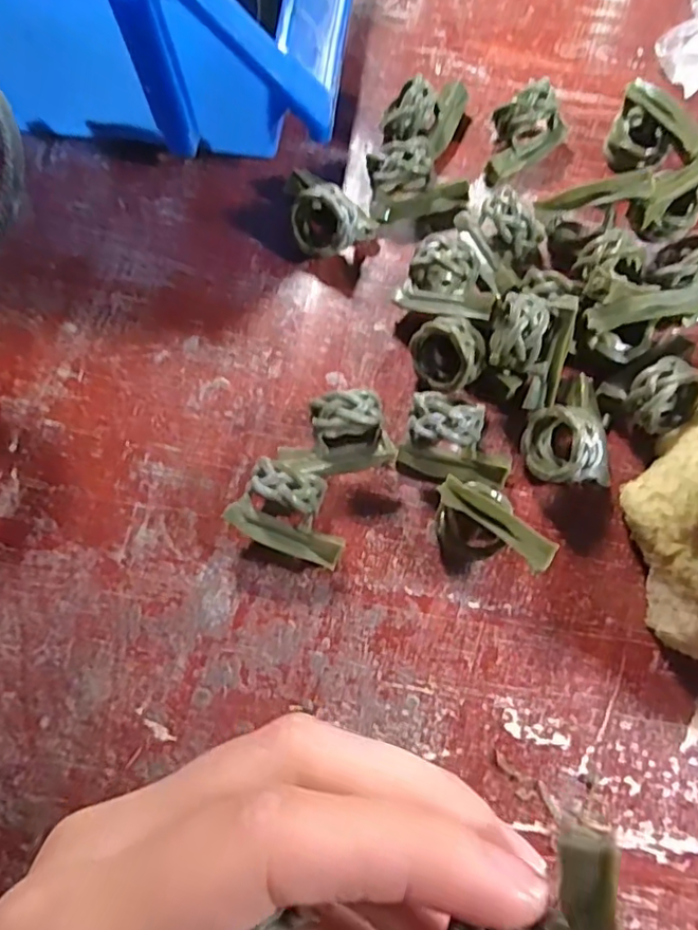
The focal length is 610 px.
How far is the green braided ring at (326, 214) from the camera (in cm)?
22.2
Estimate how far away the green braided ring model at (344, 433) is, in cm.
20.1
